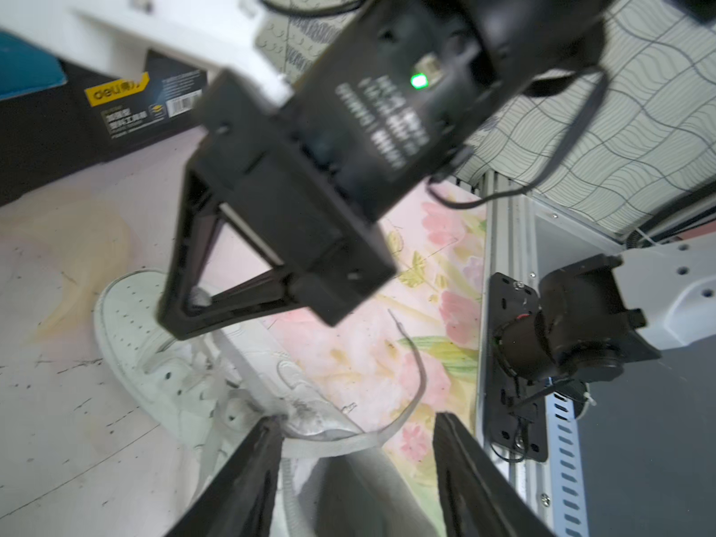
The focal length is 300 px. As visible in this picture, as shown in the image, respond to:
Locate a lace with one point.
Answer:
(351,443)

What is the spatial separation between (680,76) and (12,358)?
28.95 inches

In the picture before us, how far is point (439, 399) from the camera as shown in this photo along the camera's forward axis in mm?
319

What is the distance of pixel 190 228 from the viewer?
113mm

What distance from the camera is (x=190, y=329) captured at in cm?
13.7

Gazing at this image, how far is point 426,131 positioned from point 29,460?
1.028 feet

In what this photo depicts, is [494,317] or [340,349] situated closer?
[340,349]

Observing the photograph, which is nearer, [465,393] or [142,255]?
[142,255]

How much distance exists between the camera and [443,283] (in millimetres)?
389

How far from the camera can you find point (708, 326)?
0.20 m

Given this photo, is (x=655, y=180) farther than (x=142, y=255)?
Yes

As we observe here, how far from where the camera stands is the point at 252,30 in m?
0.10

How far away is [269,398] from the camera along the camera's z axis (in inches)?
6.89

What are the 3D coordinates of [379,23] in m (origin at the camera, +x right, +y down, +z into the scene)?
(0.006, -0.068, 0.088)

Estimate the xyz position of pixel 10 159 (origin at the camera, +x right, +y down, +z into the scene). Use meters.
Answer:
(-0.285, -0.083, 0.244)

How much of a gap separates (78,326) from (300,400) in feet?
0.66

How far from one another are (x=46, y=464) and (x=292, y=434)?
0.18m

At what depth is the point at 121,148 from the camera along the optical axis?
0.31 meters
